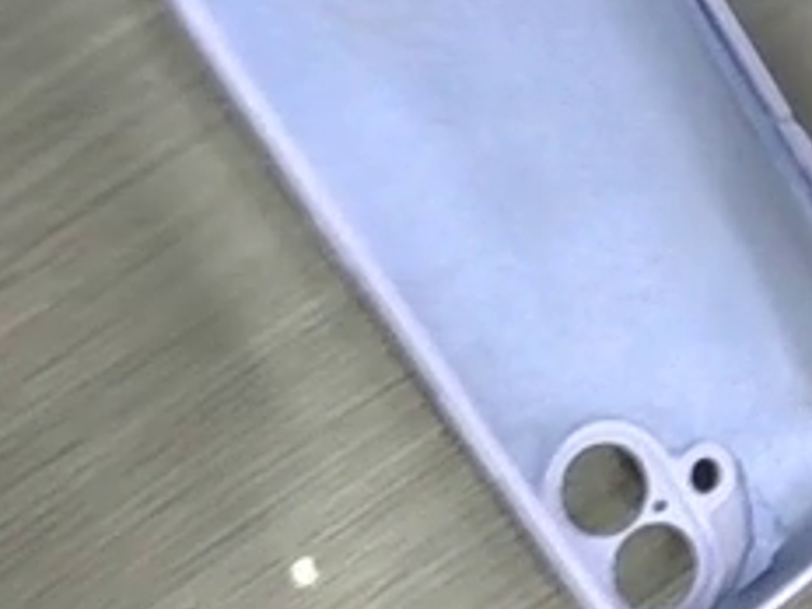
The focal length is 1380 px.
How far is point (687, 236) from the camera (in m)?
0.24
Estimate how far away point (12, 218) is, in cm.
21.7
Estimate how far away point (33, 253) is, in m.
0.22
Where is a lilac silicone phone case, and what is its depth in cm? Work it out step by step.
Location: (484, 54)
Opposite edges: (378, 310), (760, 64)
Size in the image = √((760 − 378)² + (310 − 64)²) = 454 px
Real size ≈ 7.9 cm
Distance from the camera = focal length × real size ÷ size in the image = 1380 × 7.9 ÷ 454 = 24.0 cm
